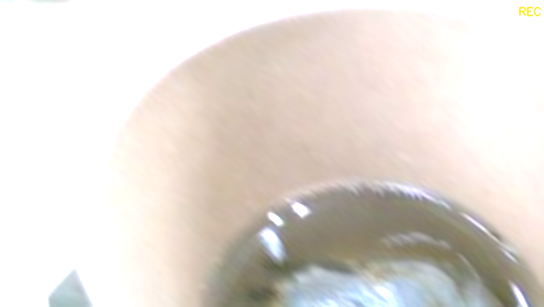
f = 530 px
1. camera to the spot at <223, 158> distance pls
Approx. 0.099 m
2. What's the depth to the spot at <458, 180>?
Approx. 0.109 m
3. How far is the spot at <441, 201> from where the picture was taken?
Approx. 0.115 m
